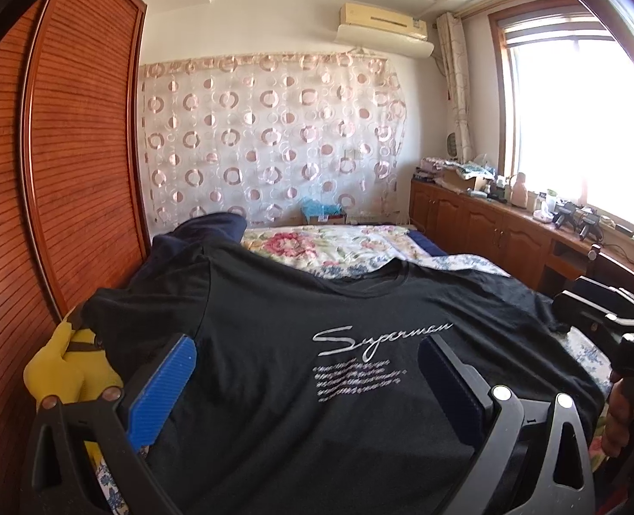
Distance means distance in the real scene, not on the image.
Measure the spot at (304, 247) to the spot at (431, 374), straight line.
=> 119.2cm
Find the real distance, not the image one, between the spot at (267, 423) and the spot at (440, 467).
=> 15.8cm
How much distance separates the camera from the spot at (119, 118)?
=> 77.9cm
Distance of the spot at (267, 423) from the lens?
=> 20.0cm
